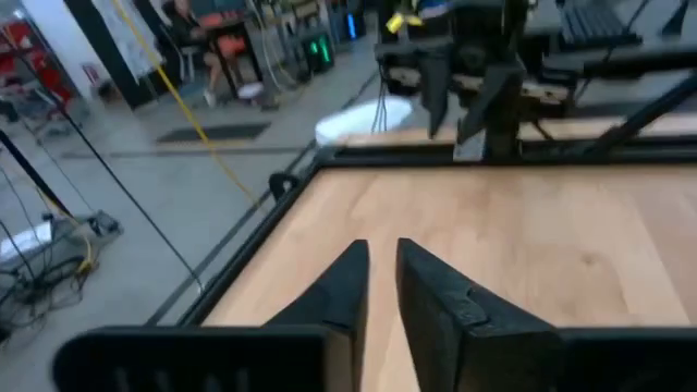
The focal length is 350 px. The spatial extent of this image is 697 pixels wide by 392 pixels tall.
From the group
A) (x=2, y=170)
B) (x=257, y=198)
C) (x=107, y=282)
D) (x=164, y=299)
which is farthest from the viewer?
(x=2, y=170)

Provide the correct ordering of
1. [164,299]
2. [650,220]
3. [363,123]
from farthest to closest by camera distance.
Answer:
[164,299]
[363,123]
[650,220]

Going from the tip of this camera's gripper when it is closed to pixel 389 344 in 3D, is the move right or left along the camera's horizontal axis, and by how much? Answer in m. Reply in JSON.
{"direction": "right", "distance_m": 0.032}

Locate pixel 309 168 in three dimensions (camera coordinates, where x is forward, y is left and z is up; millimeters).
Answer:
(742, 87, 66)

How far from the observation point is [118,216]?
2.698 metres

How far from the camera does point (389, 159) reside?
70.2cm

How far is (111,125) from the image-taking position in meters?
5.003

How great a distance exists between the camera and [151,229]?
2433mm

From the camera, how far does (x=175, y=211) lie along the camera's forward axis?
2.571 meters

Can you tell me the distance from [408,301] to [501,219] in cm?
47.0

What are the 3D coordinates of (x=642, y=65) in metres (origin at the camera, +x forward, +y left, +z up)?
(0.751, -0.625, 0.288)

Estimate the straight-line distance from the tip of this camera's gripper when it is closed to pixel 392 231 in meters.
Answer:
0.437

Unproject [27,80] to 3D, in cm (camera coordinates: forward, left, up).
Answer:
(431.2, 399.1, 147.5)

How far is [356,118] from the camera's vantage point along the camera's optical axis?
1.504 metres

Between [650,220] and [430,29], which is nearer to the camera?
[650,220]

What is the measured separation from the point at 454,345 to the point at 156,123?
17.759 feet

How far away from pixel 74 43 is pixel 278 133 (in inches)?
139.66

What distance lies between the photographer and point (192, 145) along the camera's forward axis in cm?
368.3

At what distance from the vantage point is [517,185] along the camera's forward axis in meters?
0.570

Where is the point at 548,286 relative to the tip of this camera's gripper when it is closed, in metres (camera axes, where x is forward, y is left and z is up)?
(0.292, -0.215, -0.081)

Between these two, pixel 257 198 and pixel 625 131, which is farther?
pixel 257 198

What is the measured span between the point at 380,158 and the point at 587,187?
14.02 inches

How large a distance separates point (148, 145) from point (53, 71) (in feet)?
6.765

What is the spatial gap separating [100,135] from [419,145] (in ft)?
17.660

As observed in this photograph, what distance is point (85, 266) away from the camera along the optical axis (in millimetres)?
2175

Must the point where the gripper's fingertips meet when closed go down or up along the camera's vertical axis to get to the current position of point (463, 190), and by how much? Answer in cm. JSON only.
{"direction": "up", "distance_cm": 3.5}

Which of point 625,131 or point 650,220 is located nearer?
point 650,220
